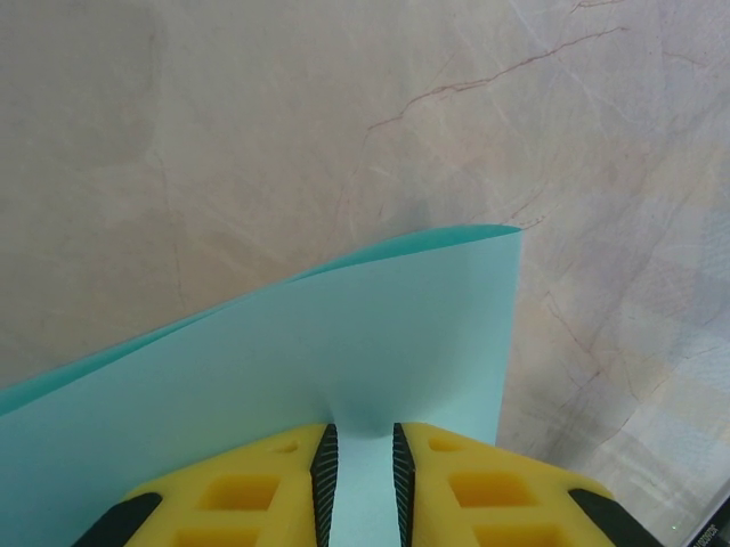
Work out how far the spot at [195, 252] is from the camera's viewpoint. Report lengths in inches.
2.5 inches from the camera.
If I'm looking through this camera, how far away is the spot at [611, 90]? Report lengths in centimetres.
10.6 centimetres.
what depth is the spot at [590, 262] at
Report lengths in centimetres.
Approximately 12.8 centimetres.
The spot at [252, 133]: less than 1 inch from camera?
No.
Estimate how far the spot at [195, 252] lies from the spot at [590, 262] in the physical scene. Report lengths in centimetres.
Roughly 11.1 centimetres in a straight line.
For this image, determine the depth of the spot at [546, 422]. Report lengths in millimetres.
148 millimetres from the camera.
